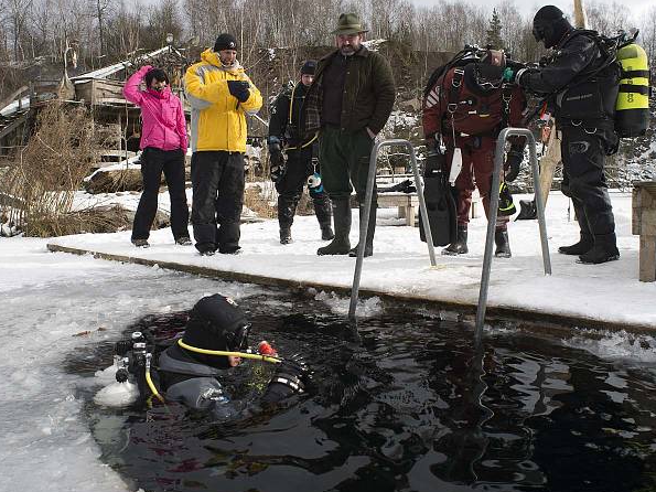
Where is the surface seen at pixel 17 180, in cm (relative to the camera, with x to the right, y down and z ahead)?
(-469, -100, 881)

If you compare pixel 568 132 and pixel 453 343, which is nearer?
pixel 453 343

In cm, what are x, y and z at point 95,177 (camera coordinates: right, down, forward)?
(-544, -162, 1357)

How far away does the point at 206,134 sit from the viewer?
5.57m

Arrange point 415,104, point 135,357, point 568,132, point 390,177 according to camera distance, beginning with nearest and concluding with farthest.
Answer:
point 135,357 < point 568,132 < point 390,177 < point 415,104

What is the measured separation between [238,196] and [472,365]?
387 centimetres

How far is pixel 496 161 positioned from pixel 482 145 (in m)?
1.81

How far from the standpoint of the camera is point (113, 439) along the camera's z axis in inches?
73.4

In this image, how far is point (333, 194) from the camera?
5.21m

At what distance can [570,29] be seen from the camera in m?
4.13

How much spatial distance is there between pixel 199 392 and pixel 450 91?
3.68 metres

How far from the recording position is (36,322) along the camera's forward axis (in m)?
3.47

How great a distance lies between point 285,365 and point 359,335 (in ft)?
2.69

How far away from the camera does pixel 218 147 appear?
5578mm

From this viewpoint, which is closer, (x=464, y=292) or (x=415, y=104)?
(x=464, y=292)

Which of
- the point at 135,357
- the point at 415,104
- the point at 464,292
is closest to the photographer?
the point at 135,357

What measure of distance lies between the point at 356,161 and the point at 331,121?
1.45ft

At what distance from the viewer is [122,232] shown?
8740 mm

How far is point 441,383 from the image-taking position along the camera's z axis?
7.35ft

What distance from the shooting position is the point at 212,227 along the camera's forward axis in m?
5.67

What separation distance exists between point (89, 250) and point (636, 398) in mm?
5623

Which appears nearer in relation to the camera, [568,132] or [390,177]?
[568,132]

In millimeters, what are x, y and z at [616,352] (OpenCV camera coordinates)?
(1305, 481, 2500)
